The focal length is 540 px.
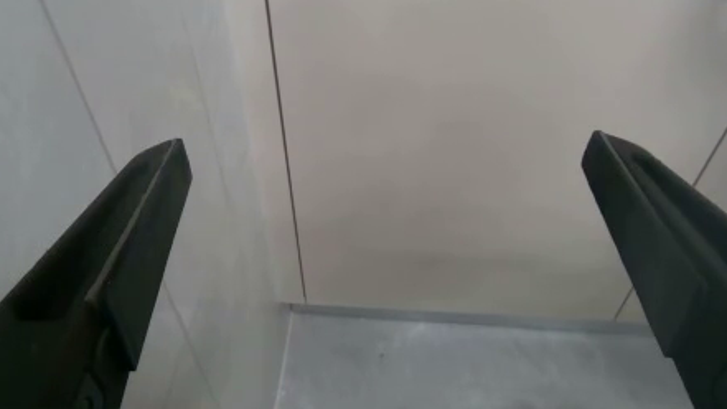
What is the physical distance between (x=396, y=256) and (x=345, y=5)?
0.309 metres

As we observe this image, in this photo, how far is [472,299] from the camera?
679mm

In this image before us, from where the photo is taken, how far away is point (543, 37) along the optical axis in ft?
1.360

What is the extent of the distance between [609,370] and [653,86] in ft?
1.511

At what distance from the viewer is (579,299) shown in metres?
0.670

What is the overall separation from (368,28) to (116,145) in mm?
232

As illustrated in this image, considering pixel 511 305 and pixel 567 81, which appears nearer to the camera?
pixel 567 81

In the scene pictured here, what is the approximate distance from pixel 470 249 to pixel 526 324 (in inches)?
9.65

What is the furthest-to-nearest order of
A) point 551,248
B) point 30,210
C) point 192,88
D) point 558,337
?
1. point 558,337
2. point 551,248
3. point 192,88
4. point 30,210

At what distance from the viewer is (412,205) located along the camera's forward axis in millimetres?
559

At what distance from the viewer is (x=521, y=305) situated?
27.05 inches

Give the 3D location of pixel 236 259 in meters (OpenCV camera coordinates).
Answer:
(-0.115, 0.050, 0.488)

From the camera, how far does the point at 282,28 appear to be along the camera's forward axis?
417mm

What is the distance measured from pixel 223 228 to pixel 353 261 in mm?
223

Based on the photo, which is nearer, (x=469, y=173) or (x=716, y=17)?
(x=716, y=17)

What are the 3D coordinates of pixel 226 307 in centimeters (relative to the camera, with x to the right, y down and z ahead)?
(-12.0, 9.0, 47.3)

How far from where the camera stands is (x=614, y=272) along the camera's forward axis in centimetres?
63.4

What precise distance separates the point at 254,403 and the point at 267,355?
0.063 m

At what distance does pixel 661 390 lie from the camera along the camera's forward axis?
2.428ft

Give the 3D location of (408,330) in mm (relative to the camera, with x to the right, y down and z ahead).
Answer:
(63, 180, 787)

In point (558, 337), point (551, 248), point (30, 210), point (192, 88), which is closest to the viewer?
point (30, 210)

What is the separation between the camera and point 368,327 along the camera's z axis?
0.788 meters
